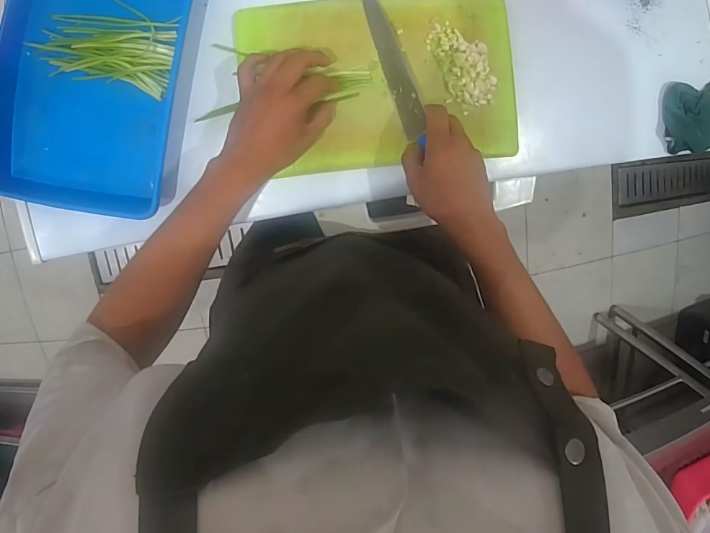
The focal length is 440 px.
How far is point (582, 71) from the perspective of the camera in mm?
501

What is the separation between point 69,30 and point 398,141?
1.485ft

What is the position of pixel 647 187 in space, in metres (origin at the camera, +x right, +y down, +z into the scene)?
(1.274, -0.316, 1.602)

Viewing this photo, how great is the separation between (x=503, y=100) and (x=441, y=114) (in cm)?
11.0

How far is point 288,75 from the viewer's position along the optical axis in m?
0.397

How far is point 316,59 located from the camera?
426 millimetres

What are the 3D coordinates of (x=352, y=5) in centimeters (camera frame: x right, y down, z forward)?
(-0.3, -30.1, 45.0)

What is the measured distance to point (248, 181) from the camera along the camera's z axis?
415 millimetres

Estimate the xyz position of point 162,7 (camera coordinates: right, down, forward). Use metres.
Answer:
(-0.235, -0.310, 0.432)

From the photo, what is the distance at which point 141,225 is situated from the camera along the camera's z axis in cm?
49.8

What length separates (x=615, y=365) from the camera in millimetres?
1584

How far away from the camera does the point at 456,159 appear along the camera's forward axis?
1.402 ft

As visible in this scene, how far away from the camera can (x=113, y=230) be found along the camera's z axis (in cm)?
49.9

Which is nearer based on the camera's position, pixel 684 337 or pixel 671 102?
pixel 671 102

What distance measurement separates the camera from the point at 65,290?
1588 mm

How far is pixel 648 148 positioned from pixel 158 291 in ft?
2.227

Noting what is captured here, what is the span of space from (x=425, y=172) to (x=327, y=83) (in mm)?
134

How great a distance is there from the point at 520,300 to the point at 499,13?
1.139 ft

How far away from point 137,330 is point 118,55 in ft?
1.070

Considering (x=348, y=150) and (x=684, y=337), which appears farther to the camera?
(x=684, y=337)
